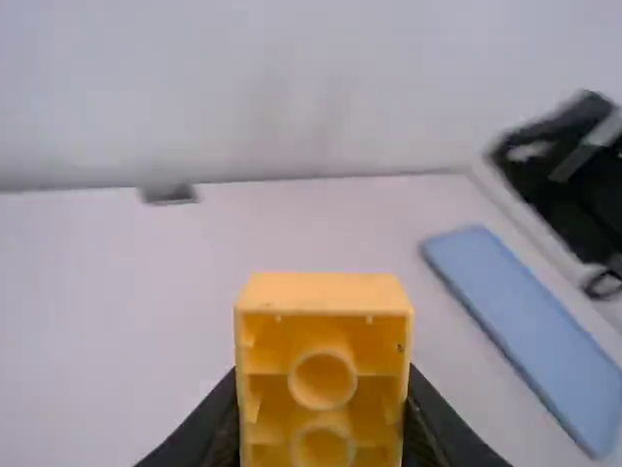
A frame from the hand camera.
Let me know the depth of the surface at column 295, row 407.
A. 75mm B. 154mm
A.
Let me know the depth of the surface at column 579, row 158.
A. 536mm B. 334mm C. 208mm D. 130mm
C.
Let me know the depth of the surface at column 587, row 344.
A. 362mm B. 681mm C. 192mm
B.
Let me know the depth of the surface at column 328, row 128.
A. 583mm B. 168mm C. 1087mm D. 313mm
A.
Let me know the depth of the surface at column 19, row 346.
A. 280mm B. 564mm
A.
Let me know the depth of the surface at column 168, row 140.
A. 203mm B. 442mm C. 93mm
B.
